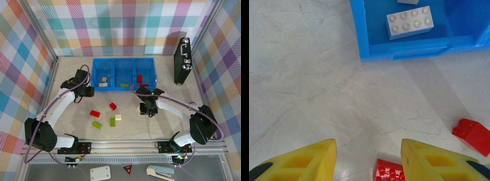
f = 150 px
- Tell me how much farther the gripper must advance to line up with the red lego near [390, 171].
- 72mm
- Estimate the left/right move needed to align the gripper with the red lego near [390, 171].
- right by 34mm
